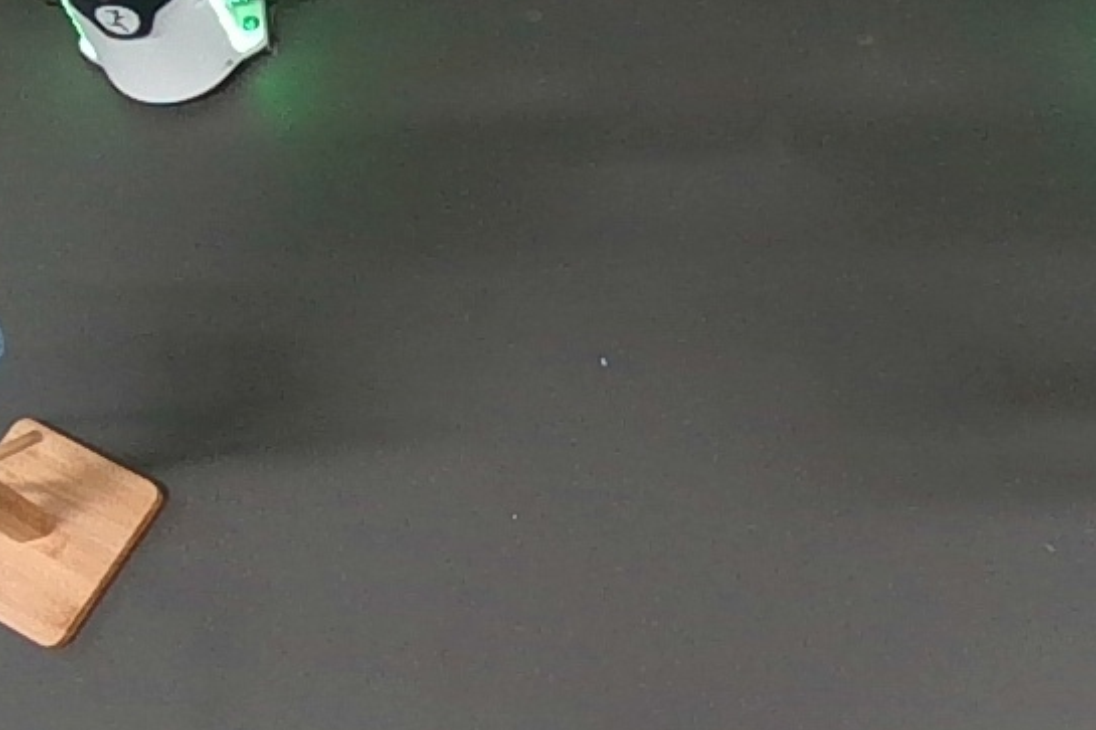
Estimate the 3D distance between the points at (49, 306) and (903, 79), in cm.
81.7
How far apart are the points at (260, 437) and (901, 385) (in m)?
0.558
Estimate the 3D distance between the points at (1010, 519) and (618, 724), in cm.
36.3
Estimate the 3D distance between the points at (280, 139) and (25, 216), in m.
0.246
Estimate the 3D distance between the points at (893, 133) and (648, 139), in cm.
22.8
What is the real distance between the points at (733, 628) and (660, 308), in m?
0.298
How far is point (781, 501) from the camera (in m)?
1.102
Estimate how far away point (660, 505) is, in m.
1.106
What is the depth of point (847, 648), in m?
1.053
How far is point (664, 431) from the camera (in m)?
1.126
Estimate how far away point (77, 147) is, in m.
1.256
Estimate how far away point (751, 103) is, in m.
1.225
